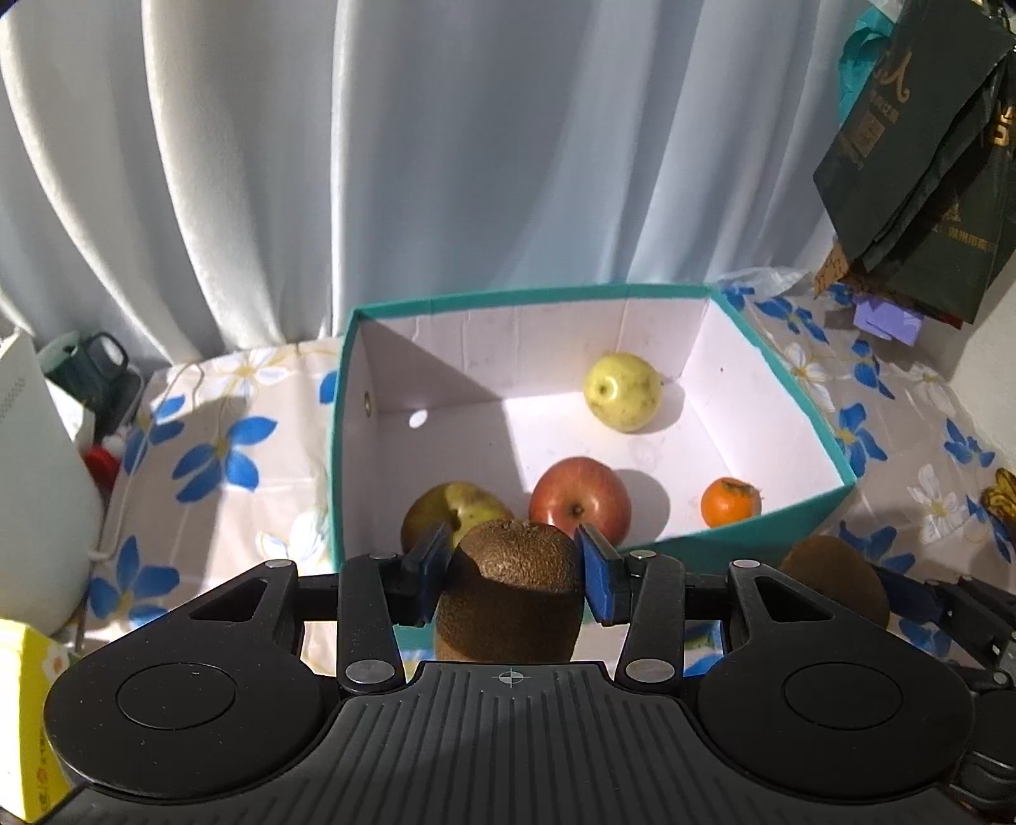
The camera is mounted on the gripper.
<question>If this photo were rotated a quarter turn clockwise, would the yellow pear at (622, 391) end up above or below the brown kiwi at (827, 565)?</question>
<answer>above</answer>
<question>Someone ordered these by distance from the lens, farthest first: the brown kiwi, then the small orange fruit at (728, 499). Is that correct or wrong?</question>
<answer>wrong</answer>
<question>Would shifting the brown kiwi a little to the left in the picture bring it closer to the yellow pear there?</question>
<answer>yes</answer>
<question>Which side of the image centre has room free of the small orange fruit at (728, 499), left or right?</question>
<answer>left</answer>
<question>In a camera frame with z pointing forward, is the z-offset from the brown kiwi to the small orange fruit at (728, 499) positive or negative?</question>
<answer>positive</answer>
